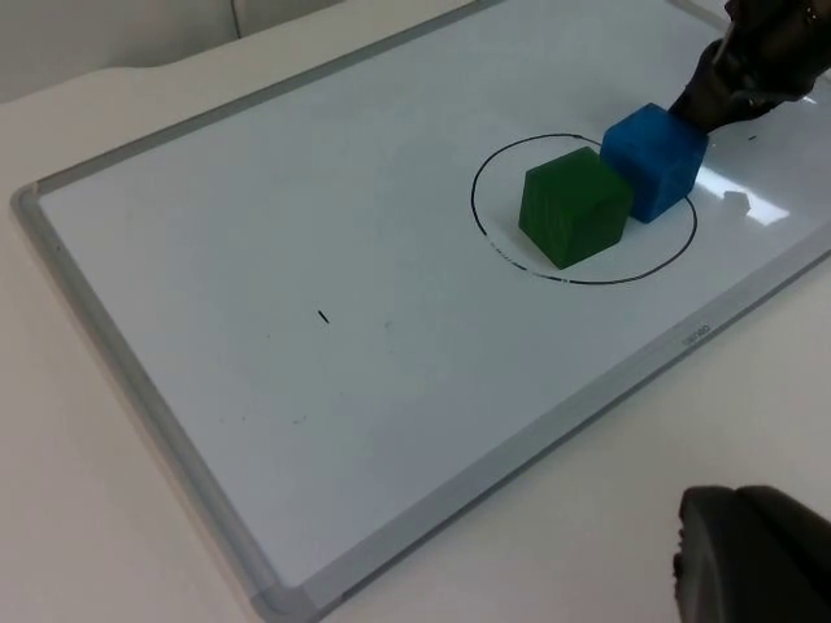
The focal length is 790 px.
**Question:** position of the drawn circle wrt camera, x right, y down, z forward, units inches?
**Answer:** (3.8, -1.3, 20.3)

